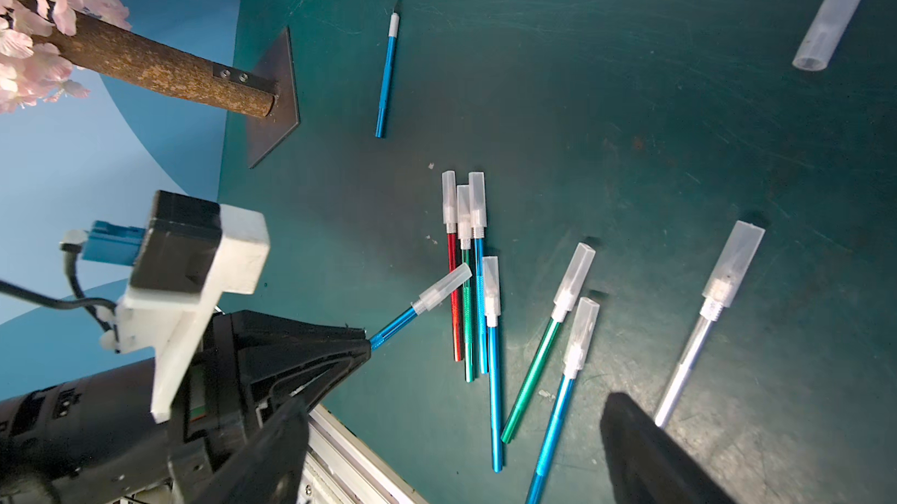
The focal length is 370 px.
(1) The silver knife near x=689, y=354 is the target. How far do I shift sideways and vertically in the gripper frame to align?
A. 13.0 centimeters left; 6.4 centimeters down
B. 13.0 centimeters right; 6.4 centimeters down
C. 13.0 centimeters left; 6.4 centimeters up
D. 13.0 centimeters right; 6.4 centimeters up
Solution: B
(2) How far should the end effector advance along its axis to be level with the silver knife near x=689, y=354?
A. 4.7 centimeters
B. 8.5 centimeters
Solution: B
